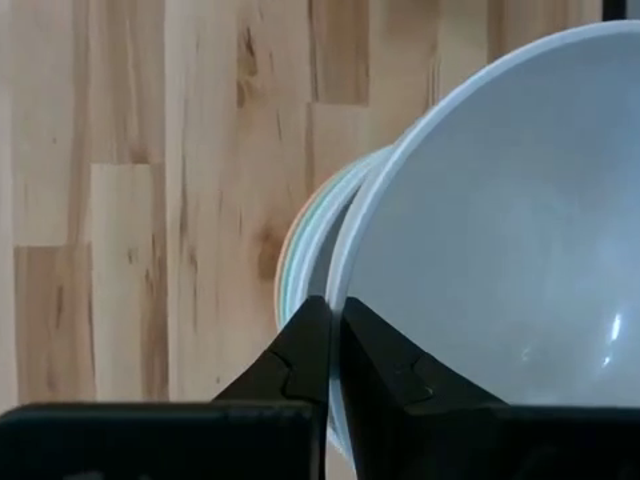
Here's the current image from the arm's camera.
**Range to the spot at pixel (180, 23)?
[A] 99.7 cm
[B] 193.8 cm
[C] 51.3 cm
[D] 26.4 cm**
[D] 26.4 cm

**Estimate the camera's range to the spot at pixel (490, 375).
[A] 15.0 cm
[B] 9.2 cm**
[A] 15.0 cm

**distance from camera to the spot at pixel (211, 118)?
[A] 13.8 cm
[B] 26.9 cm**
[B] 26.9 cm

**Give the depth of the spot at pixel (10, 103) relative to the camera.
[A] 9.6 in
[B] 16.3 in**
[A] 9.6 in

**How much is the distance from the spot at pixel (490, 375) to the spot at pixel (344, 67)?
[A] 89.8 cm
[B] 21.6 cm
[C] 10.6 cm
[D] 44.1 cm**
[B] 21.6 cm

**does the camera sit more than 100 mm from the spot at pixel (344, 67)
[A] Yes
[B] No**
[A] Yes

